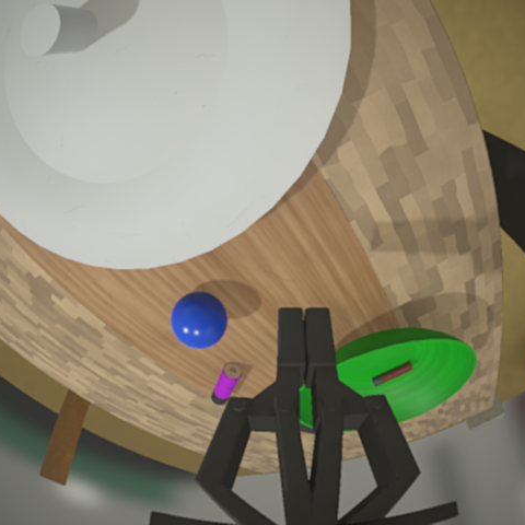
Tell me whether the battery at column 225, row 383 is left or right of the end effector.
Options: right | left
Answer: left
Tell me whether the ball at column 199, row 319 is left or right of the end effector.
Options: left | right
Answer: left
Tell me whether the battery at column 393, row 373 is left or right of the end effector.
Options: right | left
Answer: right
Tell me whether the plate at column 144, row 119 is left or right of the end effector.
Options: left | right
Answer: left
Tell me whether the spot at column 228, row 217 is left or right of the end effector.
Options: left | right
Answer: left
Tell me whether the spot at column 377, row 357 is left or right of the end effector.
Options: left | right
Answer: right
